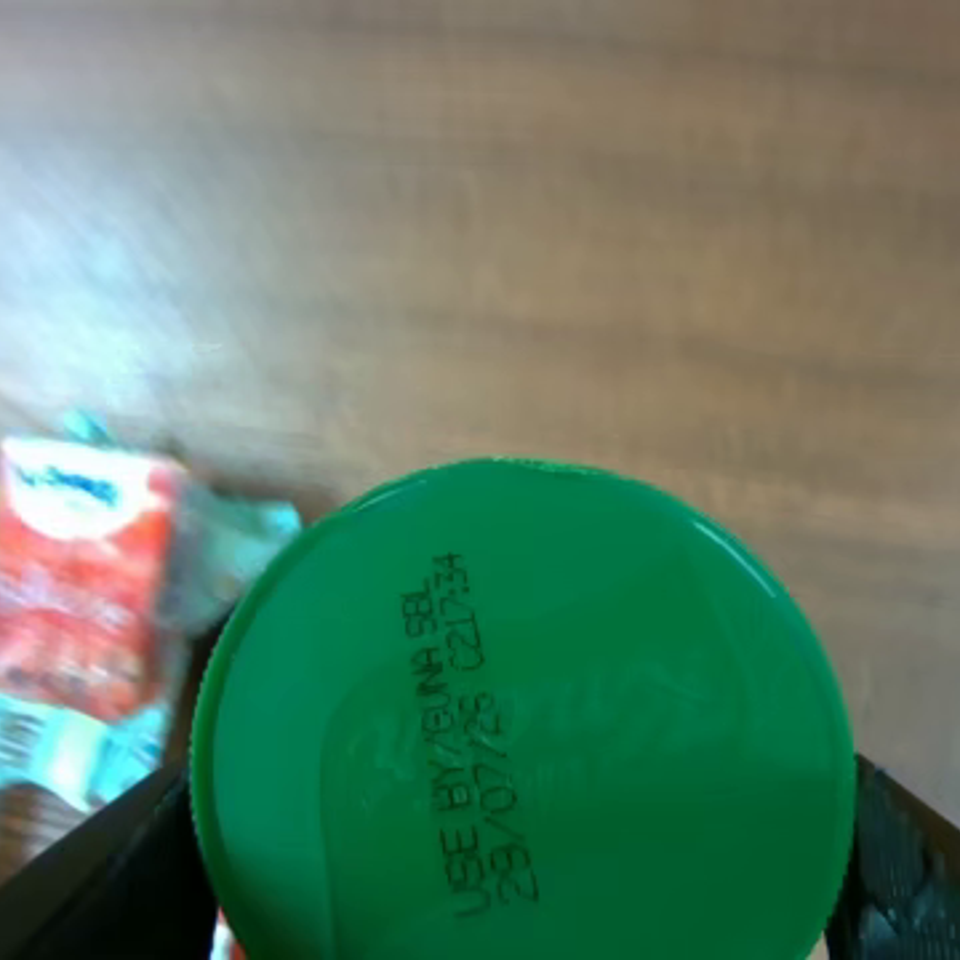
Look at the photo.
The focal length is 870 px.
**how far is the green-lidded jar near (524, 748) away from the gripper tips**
17 millimeters

